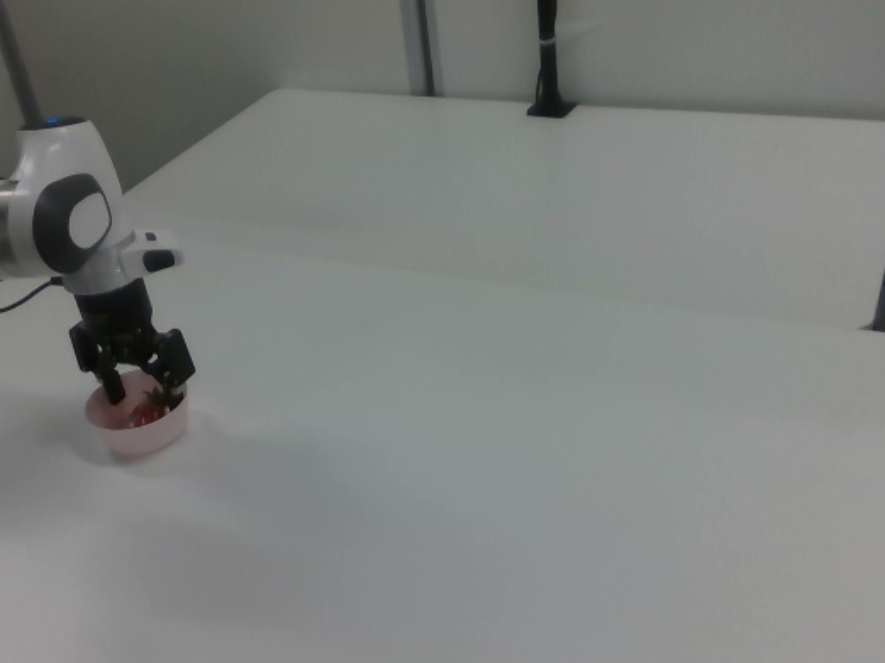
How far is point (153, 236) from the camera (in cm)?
111.6
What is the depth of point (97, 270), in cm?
107.1
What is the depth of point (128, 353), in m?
1.141
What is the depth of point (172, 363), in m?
1.129
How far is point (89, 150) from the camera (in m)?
1.028
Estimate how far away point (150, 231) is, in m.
1.129
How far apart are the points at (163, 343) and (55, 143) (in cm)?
24.2
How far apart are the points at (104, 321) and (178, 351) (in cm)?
8.6
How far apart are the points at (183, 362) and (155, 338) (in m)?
0.043
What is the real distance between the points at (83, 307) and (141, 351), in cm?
8.0
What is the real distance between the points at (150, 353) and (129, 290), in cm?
8.5
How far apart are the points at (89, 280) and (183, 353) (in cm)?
13.4
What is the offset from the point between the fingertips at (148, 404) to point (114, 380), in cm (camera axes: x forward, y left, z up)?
0.7, 4.2, 2.7
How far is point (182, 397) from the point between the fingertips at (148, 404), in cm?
5.8
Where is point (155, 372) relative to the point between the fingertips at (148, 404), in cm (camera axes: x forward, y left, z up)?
-5.7, -2.2, 4.0
